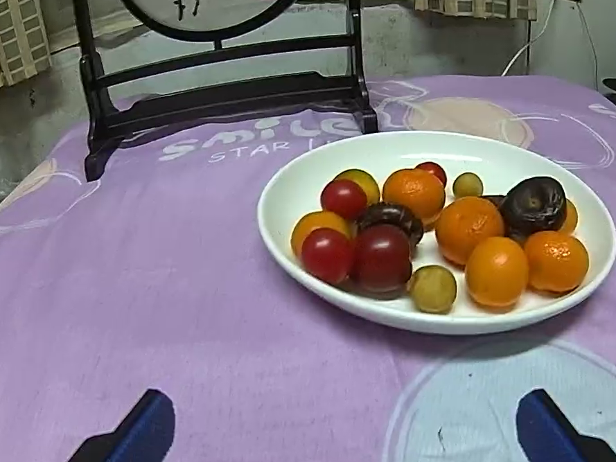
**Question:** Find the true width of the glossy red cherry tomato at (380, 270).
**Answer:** 31 millimetres.

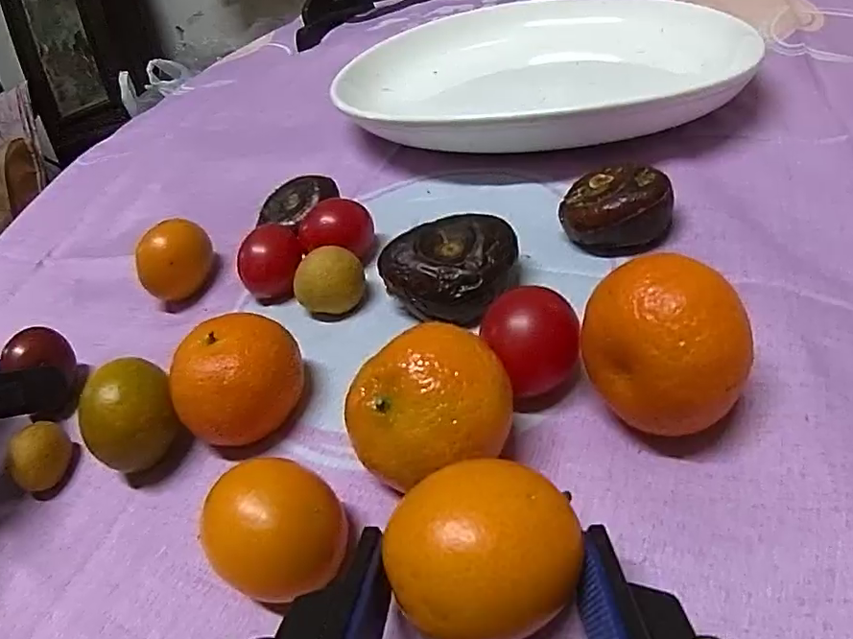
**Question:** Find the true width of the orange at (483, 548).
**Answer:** 37 millimetres.

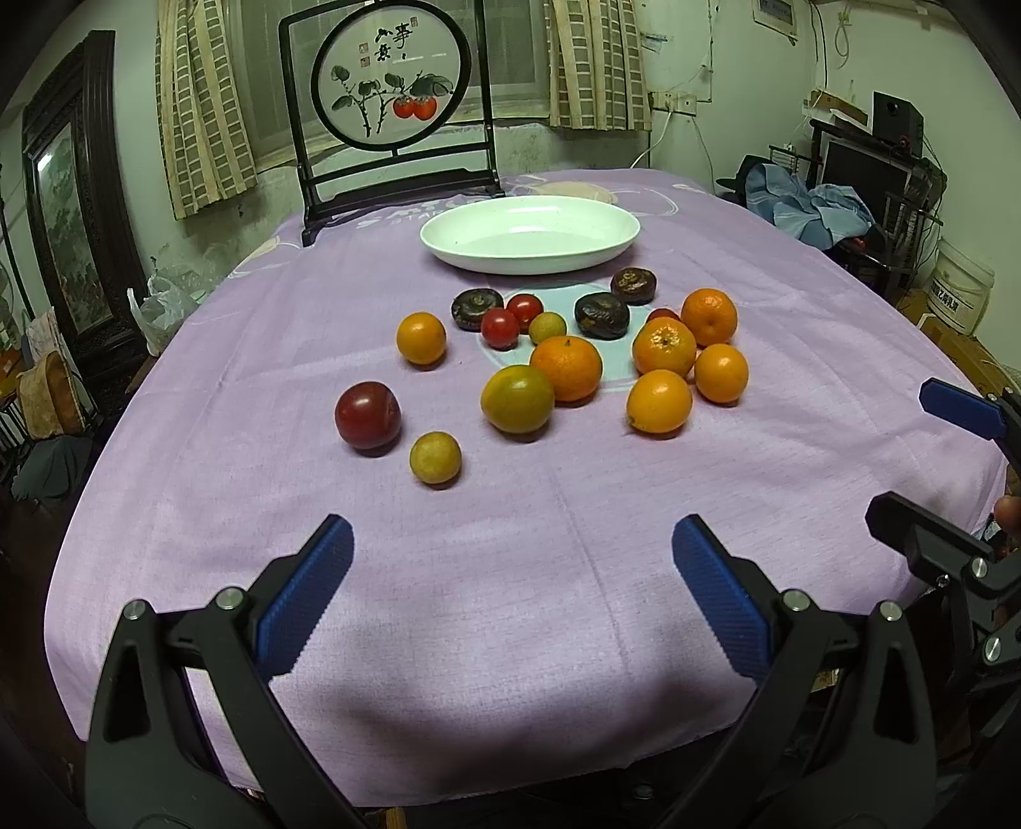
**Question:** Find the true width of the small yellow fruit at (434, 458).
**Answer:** 26 millimetres.

